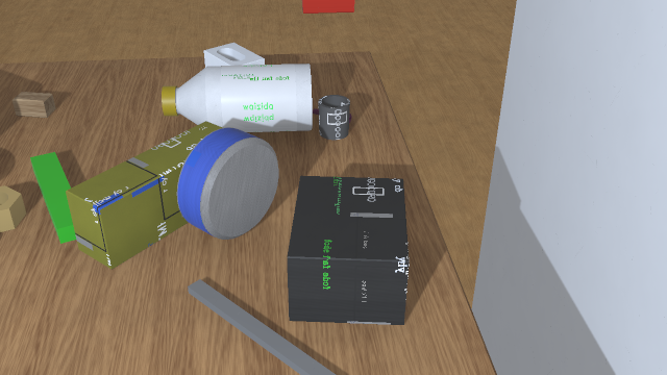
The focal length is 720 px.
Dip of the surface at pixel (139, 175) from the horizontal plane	0 degrees
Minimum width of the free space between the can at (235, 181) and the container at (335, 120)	13 centimetres
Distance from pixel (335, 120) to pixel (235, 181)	19 centimetres
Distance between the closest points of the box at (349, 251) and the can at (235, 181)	3 centimetres
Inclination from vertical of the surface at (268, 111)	2 degrees
